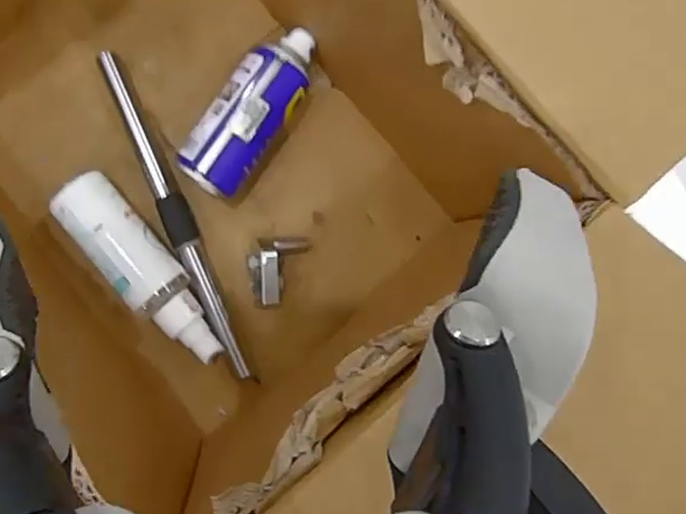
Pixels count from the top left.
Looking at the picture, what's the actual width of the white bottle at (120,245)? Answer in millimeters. 36 millimeters.
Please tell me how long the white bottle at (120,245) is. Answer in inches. 5.1 inches.
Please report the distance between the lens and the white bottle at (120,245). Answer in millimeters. 315 millimeters.
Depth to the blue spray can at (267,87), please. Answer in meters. 0.332 meters.
